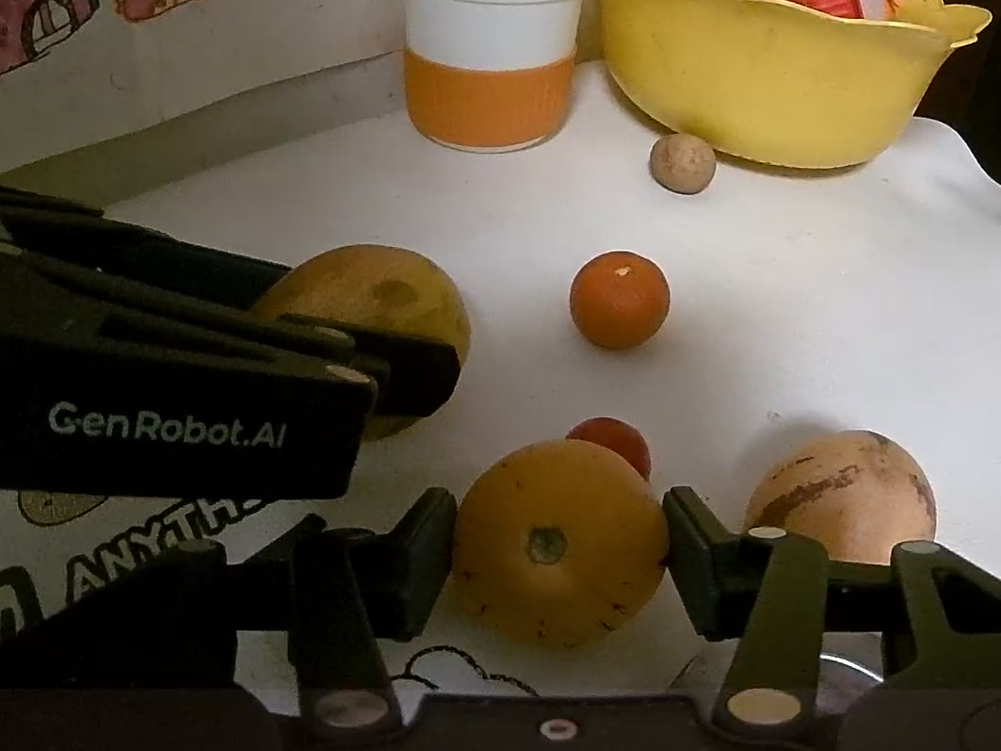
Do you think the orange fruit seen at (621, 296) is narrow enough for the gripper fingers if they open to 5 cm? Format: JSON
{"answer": true}
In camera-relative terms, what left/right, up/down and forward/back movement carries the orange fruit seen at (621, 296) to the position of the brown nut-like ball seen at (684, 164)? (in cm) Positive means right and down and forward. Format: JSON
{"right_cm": 3, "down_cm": -6, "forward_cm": 7}
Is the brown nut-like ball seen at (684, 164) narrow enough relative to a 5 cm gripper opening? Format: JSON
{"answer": true}
